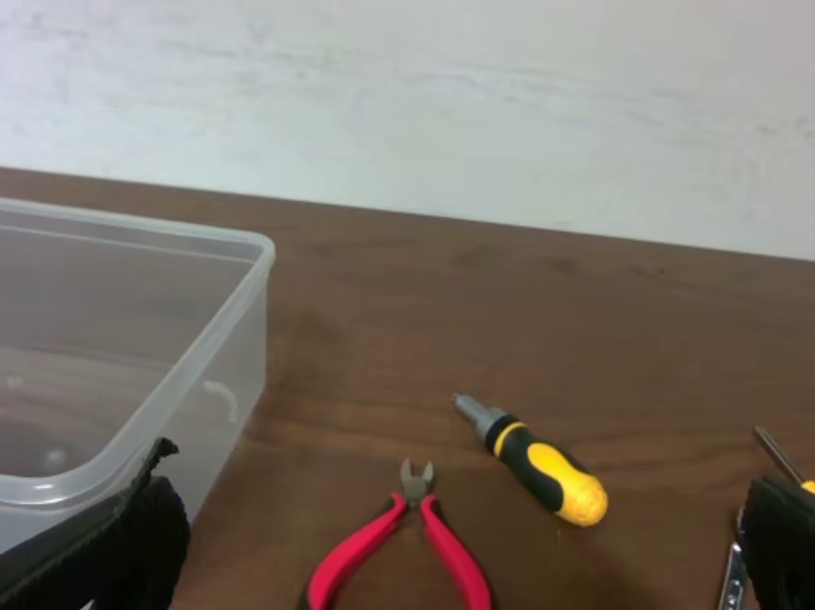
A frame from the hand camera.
Which way could the slim screwdriver at (763,438) slide in the image and risk hitting the stubby yellow-and-black screwdriver at (557,478), left or right?
a. right
b. left
b
To slide the stubby yellow-and-black screwdriver at (557,478) away from the centre of the photo, which side of it should you push on, left or right?
a. left
b. right
a
To spot the slim screwdriver at (763,438) near the end of an edge-to-edge sweep of the photo, should the sweep begin at the right or left edge?
a. left
b. right
a
